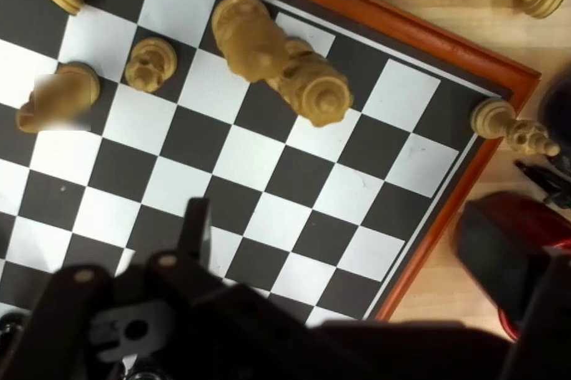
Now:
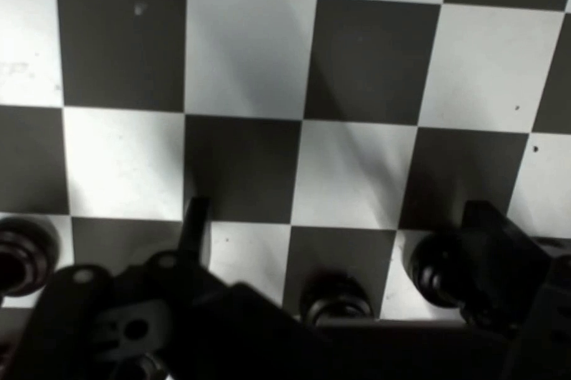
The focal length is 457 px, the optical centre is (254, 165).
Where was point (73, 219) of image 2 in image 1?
[6, 262]
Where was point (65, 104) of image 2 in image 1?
[18, 215]
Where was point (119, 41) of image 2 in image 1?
[51, 198]
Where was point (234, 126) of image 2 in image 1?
[94, 243]
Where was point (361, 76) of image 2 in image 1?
[155, 239]
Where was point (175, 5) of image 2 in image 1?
[80, 192]
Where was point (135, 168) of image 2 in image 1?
[43, 248]
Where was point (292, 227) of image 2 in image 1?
hidden
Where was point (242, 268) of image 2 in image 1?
hidden
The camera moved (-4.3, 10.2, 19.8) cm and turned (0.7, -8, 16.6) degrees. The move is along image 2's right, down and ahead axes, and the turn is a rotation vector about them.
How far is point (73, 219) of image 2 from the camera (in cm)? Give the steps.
In image 1: (6, 262)
Lens distortion: small
Corrected for the turn = (6, 262) rotated by (-0.7, 8, -16.6) degrees = (118, 316)
Parallax in y = 316 - 219 = 97 px
Pixels from centre = 316 - 165 = 151 px
Depth = (focal length * move down - pixels from centre * move ahead) / parallax = (457 * 10.2 - 151 * 19.8) / 97 = (4661.4 - 2989.8) / 97 = 1671.6 / 97 = 17.2 cm
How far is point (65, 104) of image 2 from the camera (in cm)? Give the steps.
In image 1: (18, 215)
Lens distortion: small
Corrected for the turn = (18, 215) rotated by (-0.7, 8, -16.6) degrees = (116, 271)
Parallax in y = 271 - 104 = 167 px
Pixels from centre = 271 - 165 = 106 px
Depth = (focal length * move down - pixels from centre * move ahead) / parallax = (457 * 10.2 - 106 * 19.8) / 167 = (4661.4 - 2098.8) / 167 = 2562.6 / 167 = 15.3 cm
